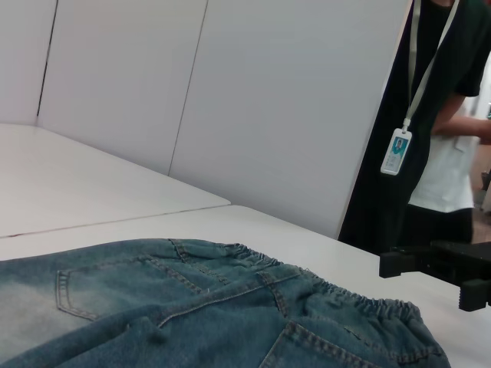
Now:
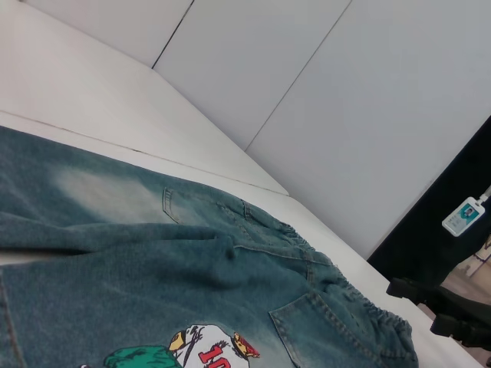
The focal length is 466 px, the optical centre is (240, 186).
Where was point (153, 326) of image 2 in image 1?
out of view
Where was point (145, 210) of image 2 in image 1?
[27, 321]
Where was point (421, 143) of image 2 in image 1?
[343, 95]
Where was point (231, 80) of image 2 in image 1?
[122, 105]
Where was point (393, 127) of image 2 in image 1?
[308, 90]
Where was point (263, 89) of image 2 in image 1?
[160, 102]
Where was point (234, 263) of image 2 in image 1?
[170, 345]
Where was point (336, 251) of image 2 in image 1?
[302, 246]
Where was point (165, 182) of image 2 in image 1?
[57, 264]
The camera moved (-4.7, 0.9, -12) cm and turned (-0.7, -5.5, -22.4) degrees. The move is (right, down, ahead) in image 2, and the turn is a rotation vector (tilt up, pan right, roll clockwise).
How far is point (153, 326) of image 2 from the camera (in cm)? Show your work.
Same point in image 1: out of view, so can't triangulate
Depth by eye ≈ 30.7 cm
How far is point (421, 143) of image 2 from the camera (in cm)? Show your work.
Same point in image 1: (343, 95)
Lens distortion: small
Corrected for the turn = (343, 95) rotated by (0.7, 5.5, 22.4) degrees = (419, 143)
Shift in x = 419 - 421 = -2 px, too small to triangulate
Depth by eye ≈ 91.7 cm
